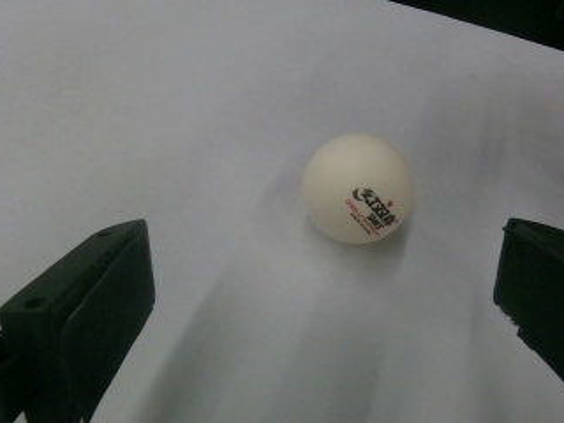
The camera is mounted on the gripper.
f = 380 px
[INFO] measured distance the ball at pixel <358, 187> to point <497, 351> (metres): 0.074
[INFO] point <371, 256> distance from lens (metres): 0.148
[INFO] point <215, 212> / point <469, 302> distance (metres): 0.102
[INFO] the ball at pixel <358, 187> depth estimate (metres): 0.122
